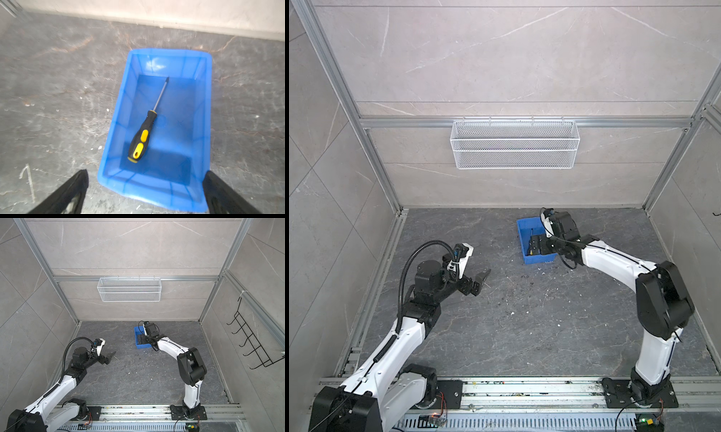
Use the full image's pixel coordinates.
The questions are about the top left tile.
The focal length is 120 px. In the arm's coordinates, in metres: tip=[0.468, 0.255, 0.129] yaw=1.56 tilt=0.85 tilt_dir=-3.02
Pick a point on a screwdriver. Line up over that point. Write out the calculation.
Screwdriver: at (142, 137)
Going straight down, the gripper lands at: (155, 164)
Gap right in the picture ≈ -0.018 m
Gap up in the picture ≈ 0.039 m
Picture right, in the arm's axes = (cos(yaw), sin(yaw)) = (cos(1.56), sin(1.56)) = (0.011, 1.000)
Picture up, in the arm's axes = (-sin(yaw), cos(yaw)) = (-1.000, 0.011)
Move = gap right · picture right + gap up · picture up = -0.018 · (0.011, 1.000) + 0.039 · (-1.000, 0.011) = (-0.039, -0.018) m
Target = tip + move = (0.468, 0.255) + (-0.039, -0.018) = (0.429, 0.237) m
Length of the move = √((-0.039)² + (-0.018)²) = 0.043 m
Lined up before moving (within 0.02 m)? 0.043 ≥ 0.02, so no
